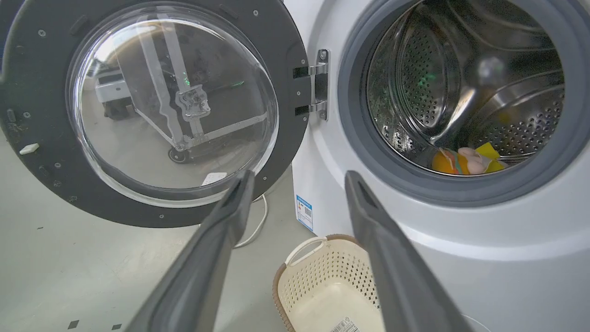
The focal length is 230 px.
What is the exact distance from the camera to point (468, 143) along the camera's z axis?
0.629 metres

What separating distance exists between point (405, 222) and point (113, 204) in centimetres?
52.4

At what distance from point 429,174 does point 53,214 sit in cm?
135.9

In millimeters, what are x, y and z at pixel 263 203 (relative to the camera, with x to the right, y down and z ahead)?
(-118, 151, 892)

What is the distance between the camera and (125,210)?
383 mm

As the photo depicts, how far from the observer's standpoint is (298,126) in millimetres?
470

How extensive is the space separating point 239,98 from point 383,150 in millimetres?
313

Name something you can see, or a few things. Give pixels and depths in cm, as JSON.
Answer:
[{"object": "perforated steel drum", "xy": [429, 83], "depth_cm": 65.0}, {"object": "cream perforated basket", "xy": [317, 285], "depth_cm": 58.0}, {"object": "big white washing machine", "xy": [483, 272], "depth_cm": 33.6}, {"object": "large round washing machine door", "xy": [172, 103], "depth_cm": 32.2}]

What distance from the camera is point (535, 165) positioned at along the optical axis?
0.257 m

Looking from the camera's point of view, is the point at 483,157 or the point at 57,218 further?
the point at 57,218

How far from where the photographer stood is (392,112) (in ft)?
2.342

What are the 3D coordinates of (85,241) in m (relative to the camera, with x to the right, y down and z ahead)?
(-0.736, 0.272, 0.765)

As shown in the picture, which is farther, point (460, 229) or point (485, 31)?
point (485, 31)

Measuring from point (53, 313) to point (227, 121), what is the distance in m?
0.742

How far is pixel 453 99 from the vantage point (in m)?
0.620

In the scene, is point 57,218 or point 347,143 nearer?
point 347,143

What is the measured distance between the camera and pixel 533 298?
11.43 inches

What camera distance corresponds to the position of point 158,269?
0.669 m
